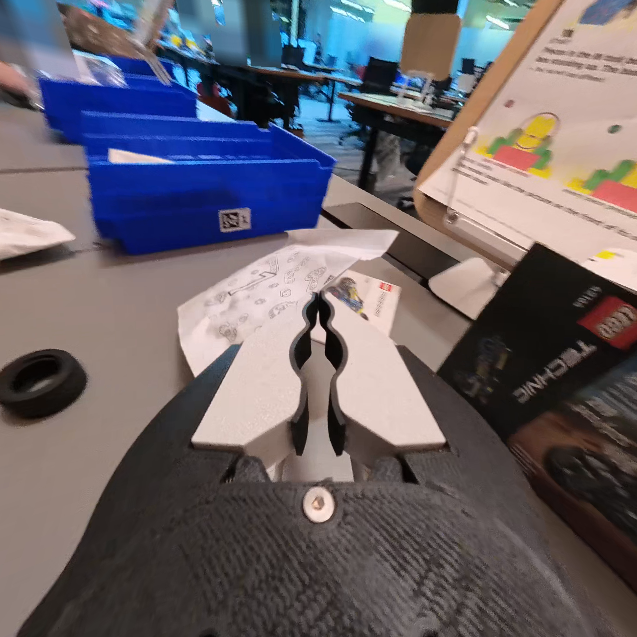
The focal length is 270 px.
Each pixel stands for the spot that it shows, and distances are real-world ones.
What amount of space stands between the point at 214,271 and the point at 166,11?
1.022 meters

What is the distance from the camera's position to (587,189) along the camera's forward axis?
0.688ft

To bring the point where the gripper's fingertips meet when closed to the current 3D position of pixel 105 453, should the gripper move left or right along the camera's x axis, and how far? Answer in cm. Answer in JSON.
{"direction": "left", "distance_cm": 13.5}

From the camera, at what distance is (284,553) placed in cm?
4.4

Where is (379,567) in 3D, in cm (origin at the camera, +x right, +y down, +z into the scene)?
(1.0, 4.0, 4.2)

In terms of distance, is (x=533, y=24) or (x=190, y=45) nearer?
(x=533, y=24)

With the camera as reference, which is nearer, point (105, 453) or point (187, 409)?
point (187, 409)

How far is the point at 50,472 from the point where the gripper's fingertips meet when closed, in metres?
0.192

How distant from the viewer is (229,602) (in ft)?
0.128

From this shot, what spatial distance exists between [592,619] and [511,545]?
0.015 metres

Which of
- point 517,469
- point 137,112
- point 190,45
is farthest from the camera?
point 190,45

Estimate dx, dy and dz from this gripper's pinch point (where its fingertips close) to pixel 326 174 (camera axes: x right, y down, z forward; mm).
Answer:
(11, -186, 218)

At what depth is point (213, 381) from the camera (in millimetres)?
80

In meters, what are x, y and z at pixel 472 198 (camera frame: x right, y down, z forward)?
(0.148, -0.114, 0.255)

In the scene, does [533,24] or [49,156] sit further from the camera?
[49,156]

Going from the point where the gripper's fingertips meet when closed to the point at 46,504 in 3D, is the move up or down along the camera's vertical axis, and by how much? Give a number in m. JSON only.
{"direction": "down", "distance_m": 0.118}

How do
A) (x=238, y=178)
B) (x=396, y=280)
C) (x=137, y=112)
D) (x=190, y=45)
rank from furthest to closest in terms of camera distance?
(x=190, y=45), (x=137, y=112), (x=396, y=280), (x=238, y=178)

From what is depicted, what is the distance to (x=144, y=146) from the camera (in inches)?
15.89

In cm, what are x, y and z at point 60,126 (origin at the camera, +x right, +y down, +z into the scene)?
(-51.0, -37.8, 52.7)

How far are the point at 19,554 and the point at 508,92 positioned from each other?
47.9 cm

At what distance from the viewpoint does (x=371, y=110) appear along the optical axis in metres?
1.804

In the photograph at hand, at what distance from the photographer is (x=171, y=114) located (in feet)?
1.996

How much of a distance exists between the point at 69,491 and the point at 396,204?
112.76 inches

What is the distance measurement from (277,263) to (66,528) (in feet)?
0.617

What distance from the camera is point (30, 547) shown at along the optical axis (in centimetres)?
13.6

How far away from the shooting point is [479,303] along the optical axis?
343 millimetres

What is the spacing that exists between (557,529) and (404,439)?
20.6 centimetres
